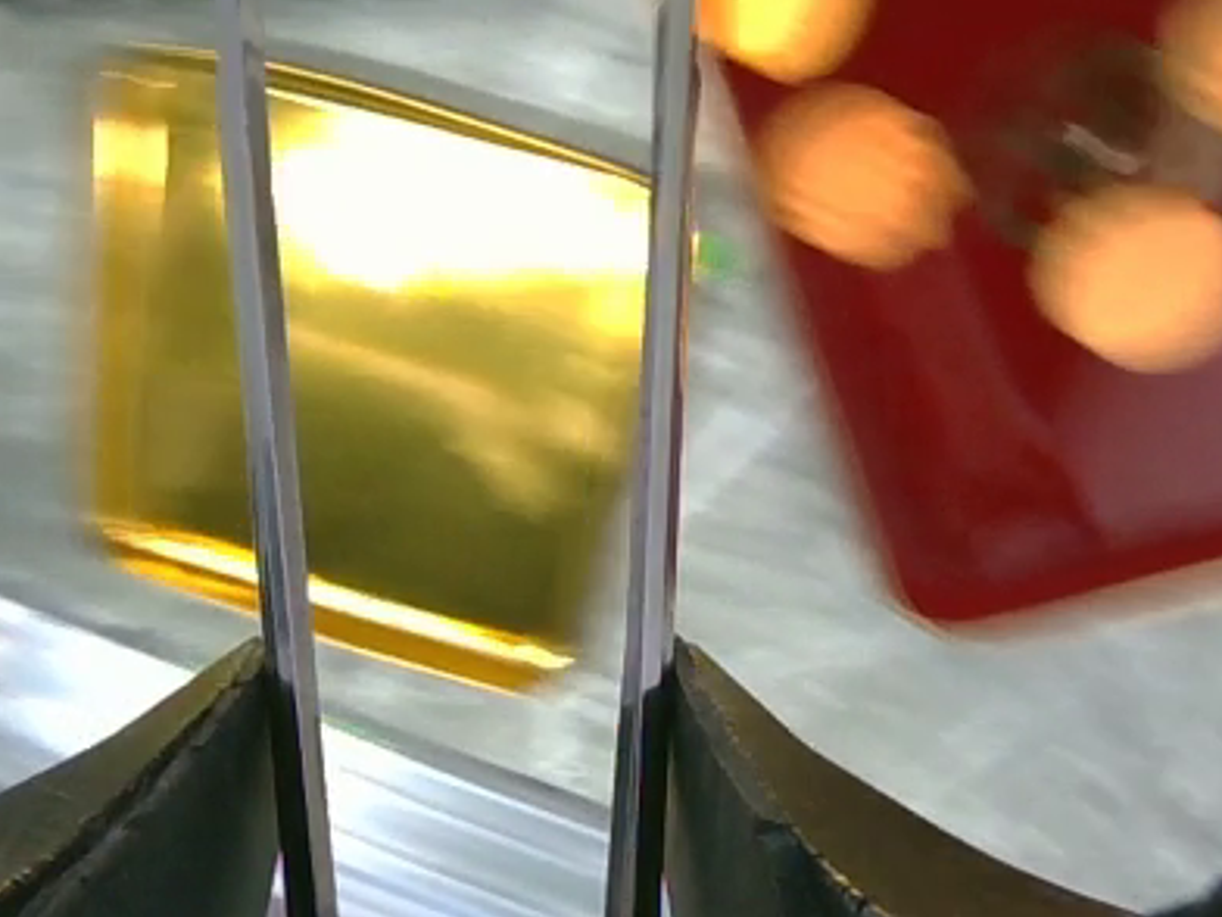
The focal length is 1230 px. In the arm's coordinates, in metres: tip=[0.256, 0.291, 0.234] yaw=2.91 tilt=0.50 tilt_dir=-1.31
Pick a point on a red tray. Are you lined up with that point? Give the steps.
Red tray: pixel (1039, 475)
Spot straight below the gripper: (699, 257)
Offset right in the picture ≈ 0.099 m
Offset up in the picture ≈ -0.056 m
Picture right, in the arm's axes = (cos(yaw), sin(yaw)) = (cos(2.91), sin(2.91)) = (-0.973, 0.230)
Picture up, in the arm's axes = (-sin(yaw), cos(yaw)) = (-0.230, -0.973)
Move = offset right × picture right + offset up × picture up = 0.099 × (-0.973, 0.230) + (-0.056) × (-0.230, -0.973) = (-0.083, 0.077) m
New position = tip + move = (0.256, 0.291) + (-0.083, 0.077) = (0.173, 0.368) m
Distance to move = √((-0.083)² + 0.077²) = 0.113 m
Lined up (within 0.02 m)? 0.113 ≥ 0.02, so no
